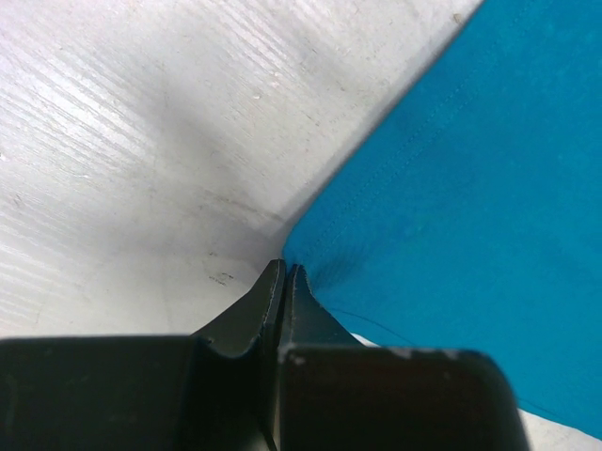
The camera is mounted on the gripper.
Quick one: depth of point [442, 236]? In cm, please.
17.6
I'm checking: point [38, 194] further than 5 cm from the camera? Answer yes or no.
yes
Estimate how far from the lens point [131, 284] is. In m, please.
0.145
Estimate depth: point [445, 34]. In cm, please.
13.0
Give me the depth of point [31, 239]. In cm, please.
12.8
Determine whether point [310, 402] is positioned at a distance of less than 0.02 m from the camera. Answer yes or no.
no
